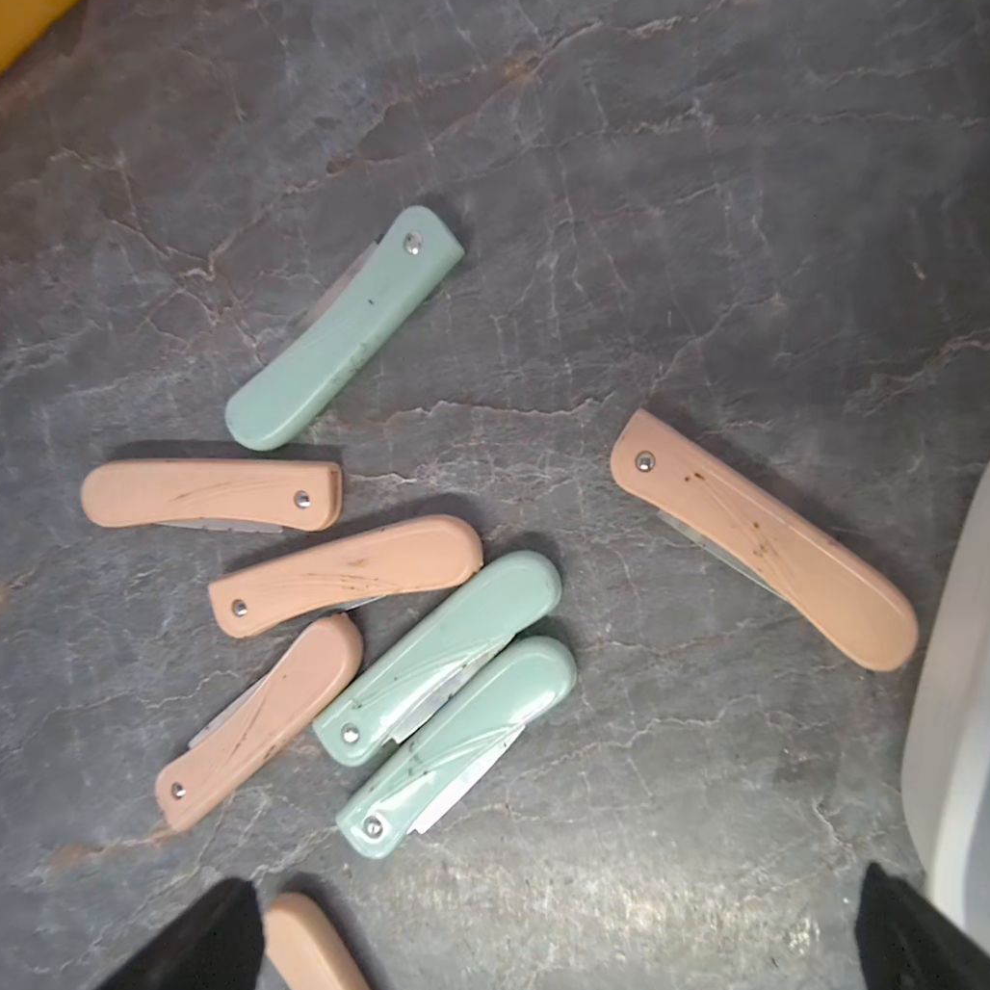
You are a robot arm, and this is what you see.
For a straight-on approach to the mint fruit knife at 403,266, shift the end effector 4.8 centimeters to the left and 7.2 centimeters up.
Depth-wise, along the approach, the mint fruit knife at 403,266 lies in front of the fingers by 16.2 centimeters.
